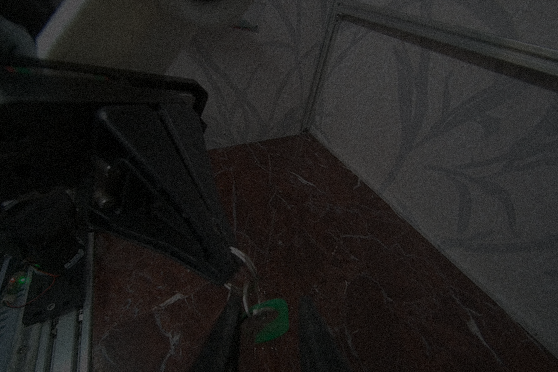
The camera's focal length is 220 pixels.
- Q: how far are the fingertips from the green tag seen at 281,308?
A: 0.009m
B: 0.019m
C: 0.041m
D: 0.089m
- A
